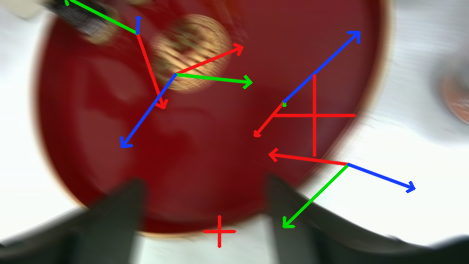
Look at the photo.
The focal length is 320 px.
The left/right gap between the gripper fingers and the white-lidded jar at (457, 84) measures 5.4 inches right.
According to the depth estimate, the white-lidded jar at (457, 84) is 6.6 inches from the camera.
